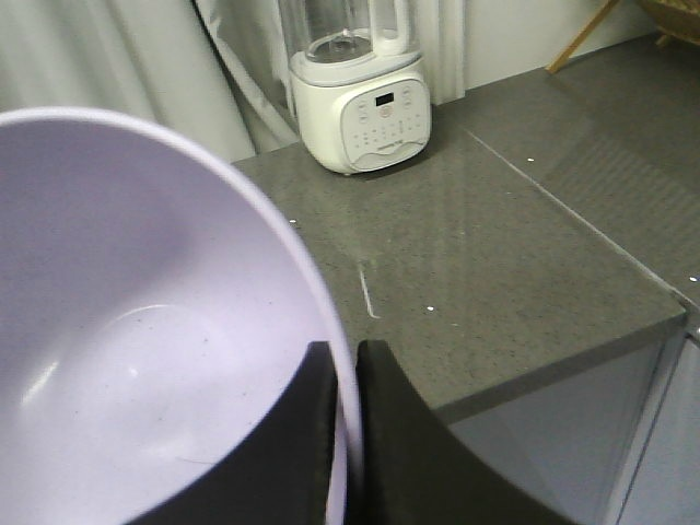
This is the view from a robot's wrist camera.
(1) Depth estimate for pixel (660, 119), please. Use inches. Use a full sentence.
Solution: Pixel (660, 119) lies at roughly 35.2 in from the camera.
(2) Between pixel (171, 38) and pixel (91, 194), what's closest to the camera? Use a full sentence.
Solution: In the depth comparison of pixel (171, 38) and pixel (91, 194), the closer one is pixel (91, 194).
(3) Which object, pixel (514, 214) or pixel (342, 317), has more distance to the camera? Use a full sentence.
Solution: In terms of distance to the camera, between pixel (514, 214) and pixel (342, 317) the larger belongs to pixel (514, 214).
(4) how far past pixel (42, 301) is pixel (418, 83), depth-wise
Use inches. Use a full sentence.
Solution: The difference in camera distance, pixel (418, 83) minus pixel (42, 301), is 26.0 in.
(5) Give an estimate of the distance between pixel (91, 194) and pixel (171, 38). Use inches. Use a full sentence.
Solution: The 3D distance between pixel (91, 194) and pixel (171, 38) comes to 28.2 in.
